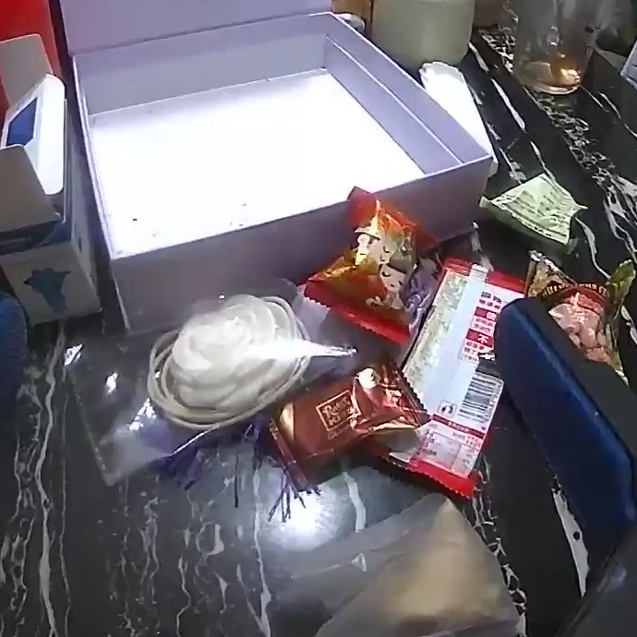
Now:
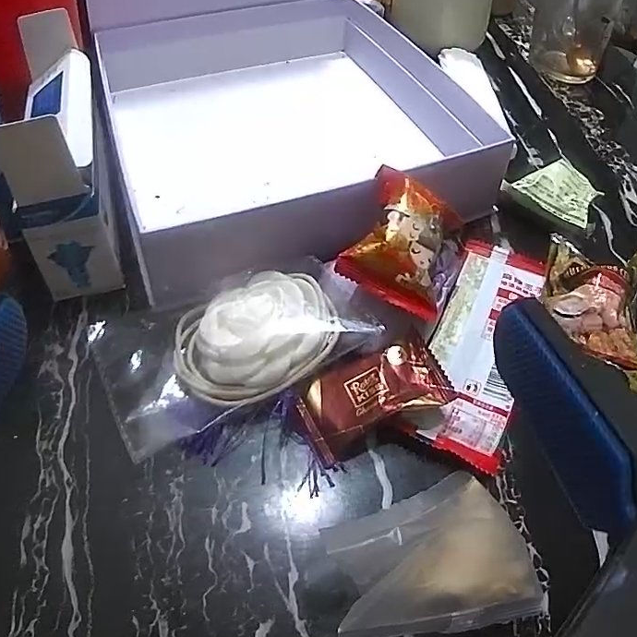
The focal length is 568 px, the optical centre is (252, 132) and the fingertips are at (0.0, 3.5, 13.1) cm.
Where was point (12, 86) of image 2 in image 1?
out of view
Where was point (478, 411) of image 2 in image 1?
[453, 433]
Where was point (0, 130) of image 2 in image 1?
out of view
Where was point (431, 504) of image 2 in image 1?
[404, 528]
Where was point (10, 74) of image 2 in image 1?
out of view
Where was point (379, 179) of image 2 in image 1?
[352, 201]
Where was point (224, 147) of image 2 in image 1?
[201, 168]
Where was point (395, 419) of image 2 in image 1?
[368, 442]
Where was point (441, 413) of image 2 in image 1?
[415, 435]
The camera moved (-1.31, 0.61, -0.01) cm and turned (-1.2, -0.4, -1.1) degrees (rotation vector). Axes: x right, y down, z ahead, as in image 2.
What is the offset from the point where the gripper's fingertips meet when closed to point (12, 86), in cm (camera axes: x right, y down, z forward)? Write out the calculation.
Same point in image 1: out of view, so can't triangulate
Depth: about 32.0 cm
Right of the camera: about -14.5 cm
Down from the camera: about -2.8 cm
Offset = (right, down, depth) - fingertips = (-14.5, -2.8, 32.0) - (0.0, 3.5, 13.1) = (-14.5, -6.3, 18.9) cm
Would the fingertips close on that exact spot? no
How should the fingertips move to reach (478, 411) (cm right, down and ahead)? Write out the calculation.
Same point in image 1: (453, 433)
Lens distortion: too large to triangulate
Depth: about 22.3 cm
Right of the camera: about 10.4 cm
Down from the camera: about 12.8 cm
Offset = (right, down, depth) - fingertips = (10.4, 12.8, 22.3) - (0.0, 3.5, 13.1) = (10.4, 9.3, 9.2) cm
Would the fingertips close on that exact spot? no
